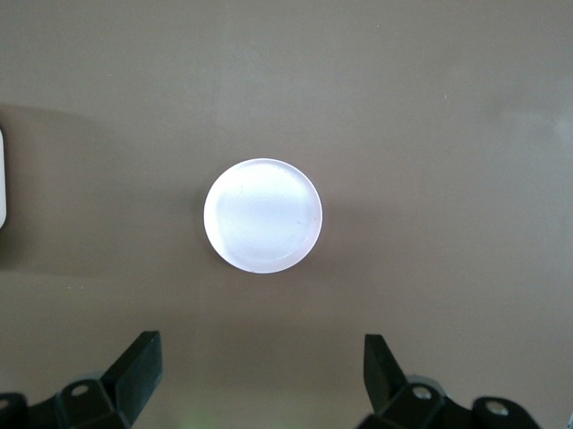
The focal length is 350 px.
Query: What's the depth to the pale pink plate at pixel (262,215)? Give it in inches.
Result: Estimated at 22.0 inches.
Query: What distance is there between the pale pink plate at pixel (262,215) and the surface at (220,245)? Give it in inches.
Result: That's roughly 3.3 inches.
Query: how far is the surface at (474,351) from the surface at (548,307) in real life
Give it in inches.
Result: I'd say 6.2 inches.
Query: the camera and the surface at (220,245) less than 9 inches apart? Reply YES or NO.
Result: NO.
